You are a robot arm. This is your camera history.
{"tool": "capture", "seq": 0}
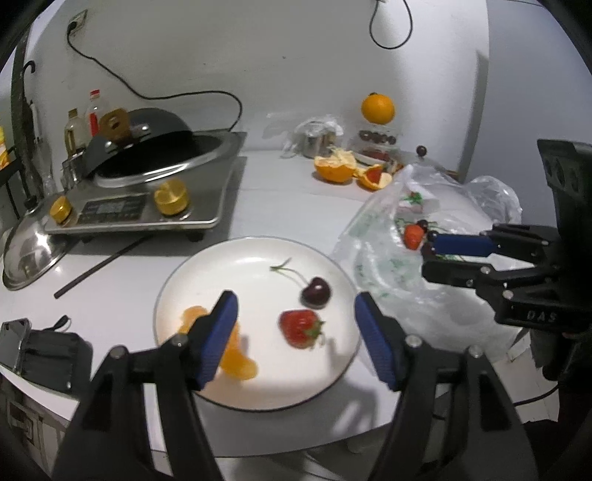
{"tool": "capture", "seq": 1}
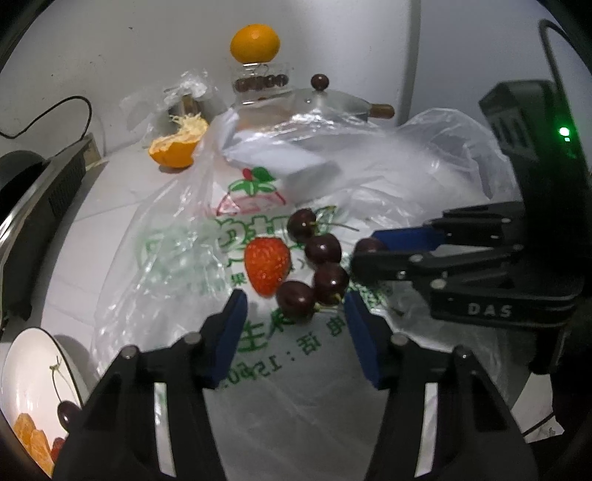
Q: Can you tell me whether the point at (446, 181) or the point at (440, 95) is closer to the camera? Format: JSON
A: {"estimate": "point at (446, 181)"}
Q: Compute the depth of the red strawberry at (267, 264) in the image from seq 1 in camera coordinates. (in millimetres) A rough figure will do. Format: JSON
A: {"estimate_mm": 147}
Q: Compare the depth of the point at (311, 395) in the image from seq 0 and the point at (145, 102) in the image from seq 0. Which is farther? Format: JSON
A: {"estimate": "point at (145, 102) in the image from seq 0"}
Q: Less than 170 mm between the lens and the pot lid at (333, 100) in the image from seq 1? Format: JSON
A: {"estimate": false}
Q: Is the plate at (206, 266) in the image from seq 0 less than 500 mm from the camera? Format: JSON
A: {"estimate": true}
